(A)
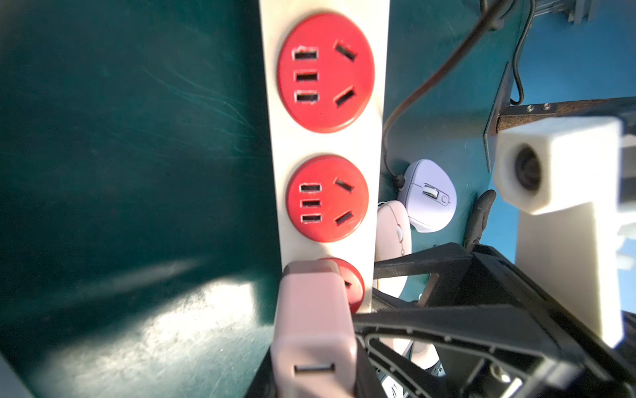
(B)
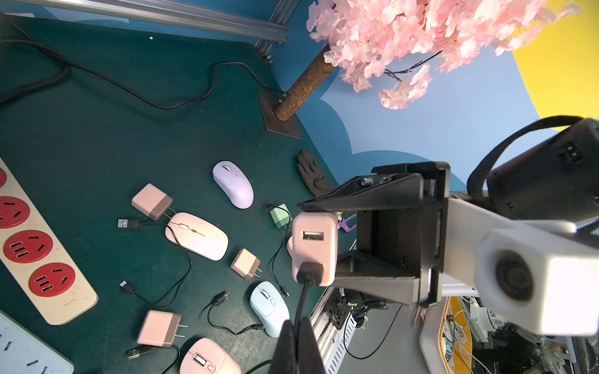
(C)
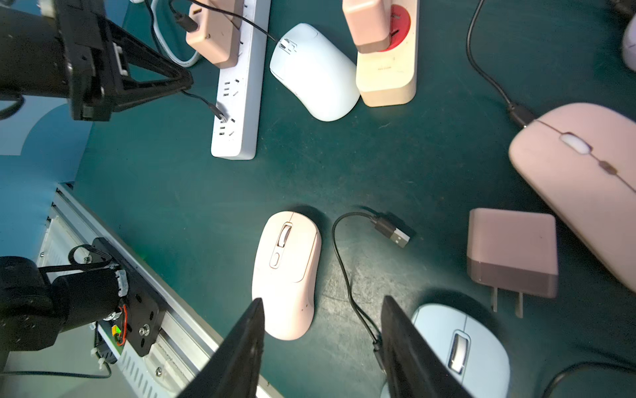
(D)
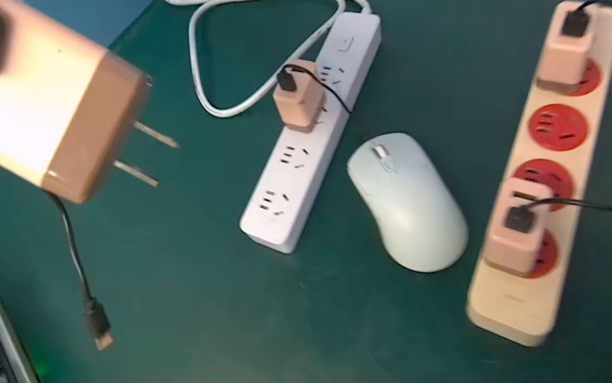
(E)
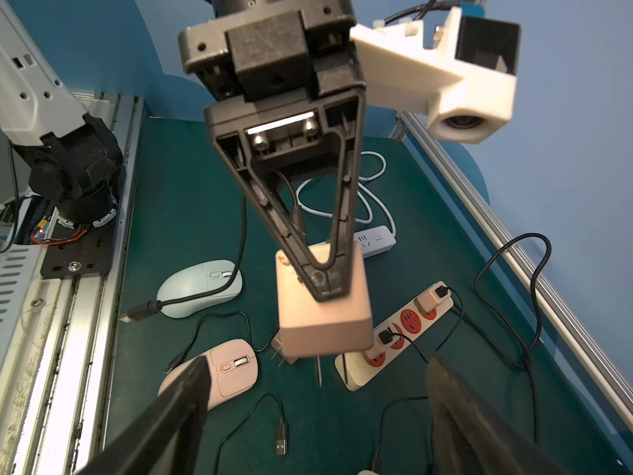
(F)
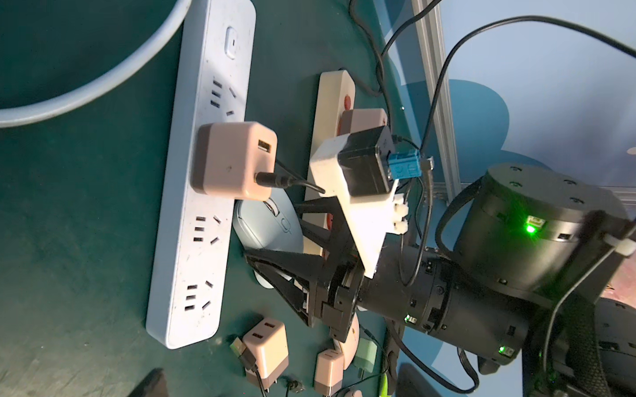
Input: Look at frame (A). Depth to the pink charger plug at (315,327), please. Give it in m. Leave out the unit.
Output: 0.066
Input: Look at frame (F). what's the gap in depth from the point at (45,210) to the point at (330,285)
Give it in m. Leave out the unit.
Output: 0.090
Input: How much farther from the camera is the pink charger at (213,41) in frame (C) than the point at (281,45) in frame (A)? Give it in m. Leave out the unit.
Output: 0.153
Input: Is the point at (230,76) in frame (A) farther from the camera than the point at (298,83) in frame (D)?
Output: No
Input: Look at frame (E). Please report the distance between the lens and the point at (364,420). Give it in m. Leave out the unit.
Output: 0.371
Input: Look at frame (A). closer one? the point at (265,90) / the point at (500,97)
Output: point at (265,90)
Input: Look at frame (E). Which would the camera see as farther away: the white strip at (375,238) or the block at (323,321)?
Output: white strip
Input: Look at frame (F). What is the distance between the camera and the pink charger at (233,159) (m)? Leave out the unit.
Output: 0.165
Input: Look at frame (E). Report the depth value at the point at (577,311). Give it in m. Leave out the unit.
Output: 0.510
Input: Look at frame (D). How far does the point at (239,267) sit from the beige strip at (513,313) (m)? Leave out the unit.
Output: 0.208
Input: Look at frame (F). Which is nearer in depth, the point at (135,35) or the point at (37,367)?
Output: point at (37,367)
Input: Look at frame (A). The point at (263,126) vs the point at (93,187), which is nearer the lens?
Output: point at (93,187)
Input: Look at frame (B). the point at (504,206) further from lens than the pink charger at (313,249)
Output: Yes
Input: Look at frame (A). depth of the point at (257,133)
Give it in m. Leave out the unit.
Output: 0.106
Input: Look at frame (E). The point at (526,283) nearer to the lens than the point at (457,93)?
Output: No
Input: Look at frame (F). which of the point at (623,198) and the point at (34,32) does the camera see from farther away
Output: point at (623,198)
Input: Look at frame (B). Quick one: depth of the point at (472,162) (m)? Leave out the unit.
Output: 0.582
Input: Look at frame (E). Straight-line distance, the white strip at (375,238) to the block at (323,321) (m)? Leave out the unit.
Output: 0.447
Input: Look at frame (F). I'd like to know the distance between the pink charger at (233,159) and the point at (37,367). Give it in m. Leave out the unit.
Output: 0.141
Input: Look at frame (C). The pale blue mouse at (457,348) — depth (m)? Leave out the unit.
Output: 0.140
